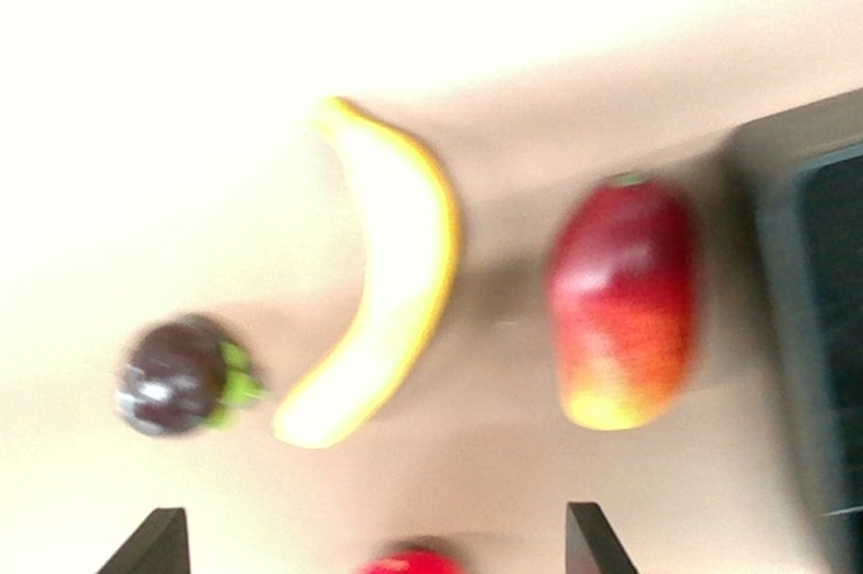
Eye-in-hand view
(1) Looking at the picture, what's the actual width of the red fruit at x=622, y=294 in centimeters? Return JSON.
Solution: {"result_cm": 6}
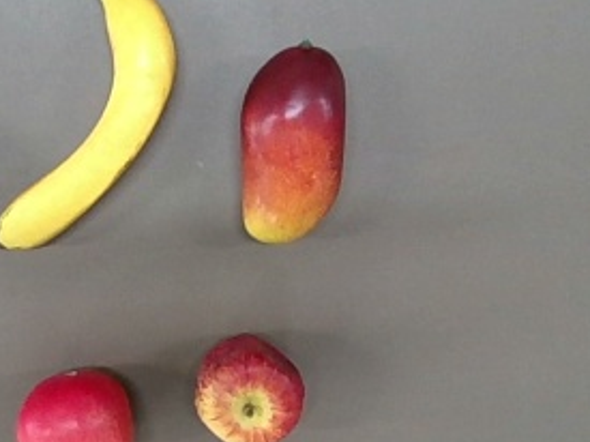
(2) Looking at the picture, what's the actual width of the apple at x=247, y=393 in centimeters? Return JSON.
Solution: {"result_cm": 7}
